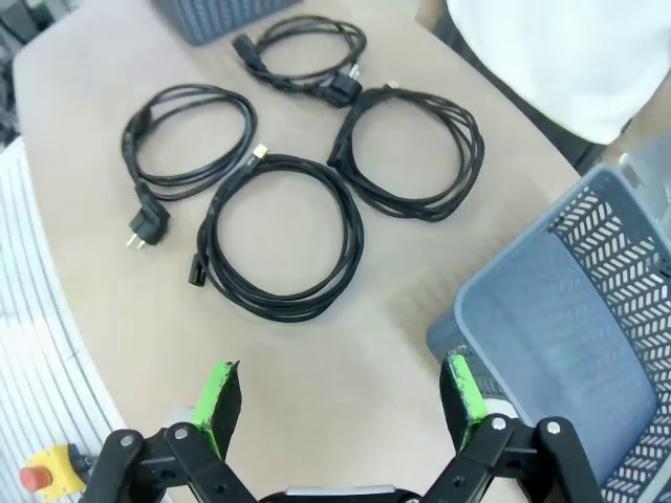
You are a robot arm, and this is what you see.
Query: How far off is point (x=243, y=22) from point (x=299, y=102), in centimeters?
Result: 18.7
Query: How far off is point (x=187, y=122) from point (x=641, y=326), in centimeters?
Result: 58.3
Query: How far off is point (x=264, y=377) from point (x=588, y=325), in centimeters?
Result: 34.8
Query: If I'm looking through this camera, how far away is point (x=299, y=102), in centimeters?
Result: 43.1
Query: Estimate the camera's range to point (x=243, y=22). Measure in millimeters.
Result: 470
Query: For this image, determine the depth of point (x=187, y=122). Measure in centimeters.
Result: 42.3
